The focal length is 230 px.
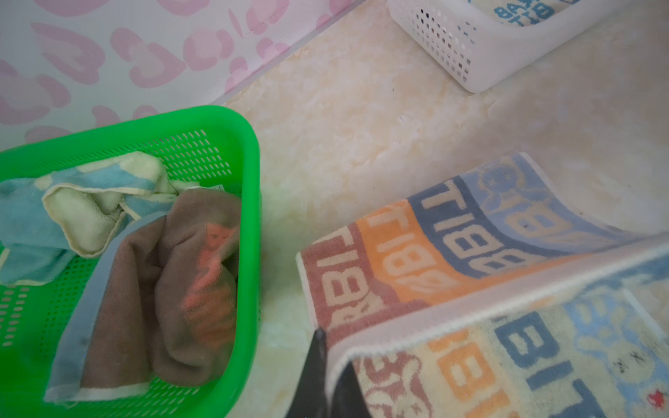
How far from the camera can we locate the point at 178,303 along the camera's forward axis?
0.20 m

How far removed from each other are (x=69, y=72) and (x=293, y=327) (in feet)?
1.27

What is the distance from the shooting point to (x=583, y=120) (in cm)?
26.8

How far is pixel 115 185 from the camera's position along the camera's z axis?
0.25 metres

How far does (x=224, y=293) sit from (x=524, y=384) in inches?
10.63

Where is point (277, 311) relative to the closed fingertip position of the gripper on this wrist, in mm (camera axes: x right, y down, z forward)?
(-53, 55, 164)

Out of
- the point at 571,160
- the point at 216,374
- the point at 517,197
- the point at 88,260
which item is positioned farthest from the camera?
the point at 88,260

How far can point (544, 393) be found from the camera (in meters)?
0.20

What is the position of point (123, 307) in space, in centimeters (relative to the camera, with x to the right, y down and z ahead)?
(-15.1, 6.9, 17.4)

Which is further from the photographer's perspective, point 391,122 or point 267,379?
point 391,122

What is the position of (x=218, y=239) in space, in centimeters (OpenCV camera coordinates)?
(-11.0, 3.1, 24.1)

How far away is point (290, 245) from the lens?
280mm

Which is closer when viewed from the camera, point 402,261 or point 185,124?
point 402,261

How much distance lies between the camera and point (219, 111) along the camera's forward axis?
23.7 centimetres

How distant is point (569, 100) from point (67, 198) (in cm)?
56.9

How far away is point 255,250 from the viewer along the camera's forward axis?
18.5 centimetres

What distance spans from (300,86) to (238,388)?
351mm

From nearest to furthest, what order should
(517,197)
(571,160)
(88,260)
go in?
(517,197)
(571,160)
(88,260)

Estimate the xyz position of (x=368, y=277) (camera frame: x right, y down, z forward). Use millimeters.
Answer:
(39, 61, 219)

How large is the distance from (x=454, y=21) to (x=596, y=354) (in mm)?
314

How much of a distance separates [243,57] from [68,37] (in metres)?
0.20

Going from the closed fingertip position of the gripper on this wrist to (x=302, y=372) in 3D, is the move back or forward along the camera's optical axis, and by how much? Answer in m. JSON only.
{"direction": "back", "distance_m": 0.023}

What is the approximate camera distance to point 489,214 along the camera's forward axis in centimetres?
23.2

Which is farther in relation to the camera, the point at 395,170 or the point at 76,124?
the point at 76,124

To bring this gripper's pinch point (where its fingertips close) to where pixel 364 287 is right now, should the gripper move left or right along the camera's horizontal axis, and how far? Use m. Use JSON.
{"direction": "right", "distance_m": 0.035}

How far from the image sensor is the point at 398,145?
298 mm

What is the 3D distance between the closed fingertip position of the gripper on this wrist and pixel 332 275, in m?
0.13
